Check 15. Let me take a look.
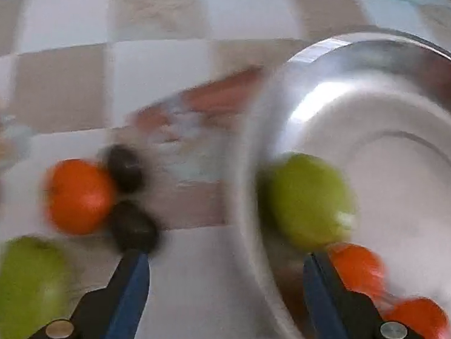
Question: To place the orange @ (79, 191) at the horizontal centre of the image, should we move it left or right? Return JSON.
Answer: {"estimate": "right"}

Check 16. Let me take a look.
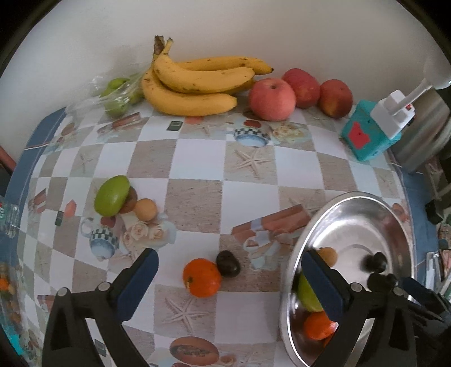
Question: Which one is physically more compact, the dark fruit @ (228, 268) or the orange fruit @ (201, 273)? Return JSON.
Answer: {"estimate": "dark fruit"}

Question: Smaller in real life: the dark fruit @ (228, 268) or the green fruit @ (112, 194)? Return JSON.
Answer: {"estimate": "dark fruit"}

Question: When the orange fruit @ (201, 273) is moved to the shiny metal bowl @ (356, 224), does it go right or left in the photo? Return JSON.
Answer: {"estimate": "right"}

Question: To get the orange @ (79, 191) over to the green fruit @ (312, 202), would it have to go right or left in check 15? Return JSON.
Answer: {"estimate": "right"}

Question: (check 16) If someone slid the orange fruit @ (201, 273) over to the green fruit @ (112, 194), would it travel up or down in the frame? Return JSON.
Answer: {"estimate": "up"}

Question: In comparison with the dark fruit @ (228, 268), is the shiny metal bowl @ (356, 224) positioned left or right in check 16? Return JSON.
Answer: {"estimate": "right"}

